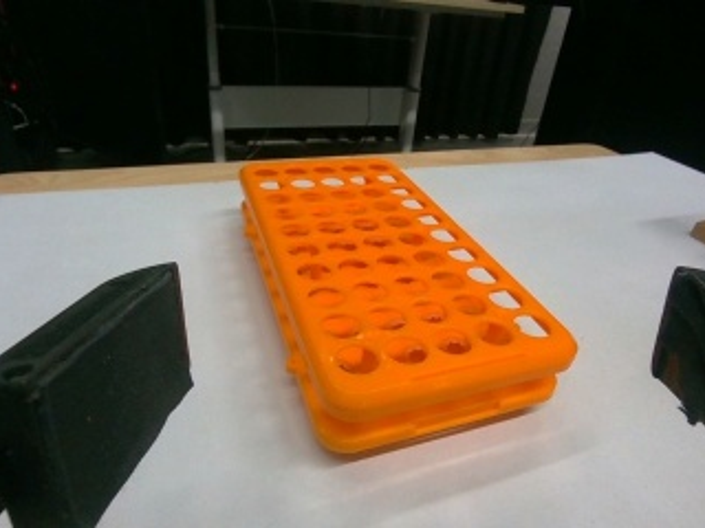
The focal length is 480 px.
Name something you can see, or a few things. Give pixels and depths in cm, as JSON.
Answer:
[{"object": "orange rack", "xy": [393, 287], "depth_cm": 24.9}]

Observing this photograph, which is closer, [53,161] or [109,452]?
[109,452]

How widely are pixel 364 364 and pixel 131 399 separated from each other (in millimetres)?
142

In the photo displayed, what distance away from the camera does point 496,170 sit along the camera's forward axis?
54.4 centimetres

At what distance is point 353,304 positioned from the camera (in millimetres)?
234

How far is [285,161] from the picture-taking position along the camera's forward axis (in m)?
0.382

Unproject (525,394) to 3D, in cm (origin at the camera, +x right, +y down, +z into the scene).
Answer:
(8.4, 6.4, 22.7)

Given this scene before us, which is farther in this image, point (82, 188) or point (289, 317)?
point (82, 188)

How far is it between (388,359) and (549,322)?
8.8cm

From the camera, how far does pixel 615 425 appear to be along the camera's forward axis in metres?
0.242

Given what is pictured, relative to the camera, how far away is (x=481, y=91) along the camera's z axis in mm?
2458

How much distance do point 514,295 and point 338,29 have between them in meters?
1.962

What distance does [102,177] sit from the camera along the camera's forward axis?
48.0 centimetres

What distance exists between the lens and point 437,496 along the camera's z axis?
0.666 ft

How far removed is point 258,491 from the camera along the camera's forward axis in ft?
0.654

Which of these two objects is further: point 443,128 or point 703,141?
point 443,128

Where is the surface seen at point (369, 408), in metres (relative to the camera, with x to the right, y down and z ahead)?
(0.007, 0.057, 0.188)

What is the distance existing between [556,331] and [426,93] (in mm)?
2321
